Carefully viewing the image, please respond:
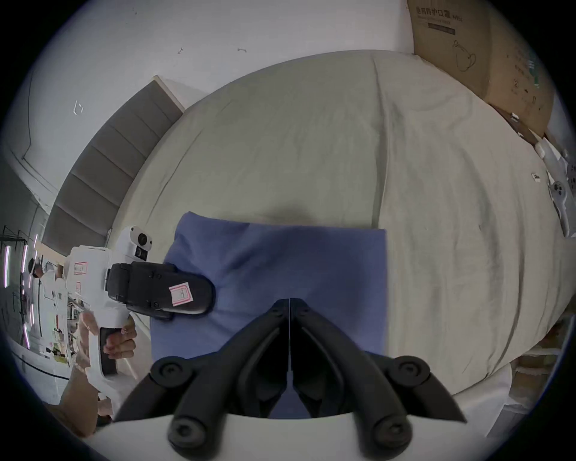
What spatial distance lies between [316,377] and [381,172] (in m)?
0.204

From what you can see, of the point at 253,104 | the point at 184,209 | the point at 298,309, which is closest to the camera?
the point at 298,309

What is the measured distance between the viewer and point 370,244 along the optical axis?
0.137m

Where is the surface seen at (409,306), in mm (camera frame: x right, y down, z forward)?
(106, 66, 114)

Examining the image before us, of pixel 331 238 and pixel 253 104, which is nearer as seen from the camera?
pixel 331 238

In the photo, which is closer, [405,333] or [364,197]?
[405,333]

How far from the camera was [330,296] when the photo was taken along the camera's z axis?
131mm

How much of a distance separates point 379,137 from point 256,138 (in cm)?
21.4

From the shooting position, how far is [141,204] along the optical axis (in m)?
0.393

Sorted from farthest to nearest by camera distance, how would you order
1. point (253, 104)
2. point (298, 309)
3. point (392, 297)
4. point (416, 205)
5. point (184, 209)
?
point (253, 104)
point (184, 209)
point (416, 205)
point (392, 297)
point (298, 309)

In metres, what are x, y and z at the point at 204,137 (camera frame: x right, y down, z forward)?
(-0.234, -0.263, 0.395)

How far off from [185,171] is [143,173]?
45.1cm

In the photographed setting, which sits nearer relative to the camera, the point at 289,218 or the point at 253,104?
the point at 289,218

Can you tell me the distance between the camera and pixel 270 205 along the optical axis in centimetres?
20.7

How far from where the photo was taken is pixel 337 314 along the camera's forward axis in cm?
12.6

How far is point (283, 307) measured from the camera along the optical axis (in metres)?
0.094

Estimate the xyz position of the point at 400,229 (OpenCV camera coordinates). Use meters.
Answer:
(0.110, -0.002, 0.144)

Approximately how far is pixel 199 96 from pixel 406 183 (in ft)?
4.219

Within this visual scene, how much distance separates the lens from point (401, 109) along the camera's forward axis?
20.7 cm

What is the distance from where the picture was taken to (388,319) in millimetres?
117

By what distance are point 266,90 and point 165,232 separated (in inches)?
19.49

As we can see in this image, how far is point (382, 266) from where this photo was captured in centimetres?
12.9

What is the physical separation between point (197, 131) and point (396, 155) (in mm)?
563
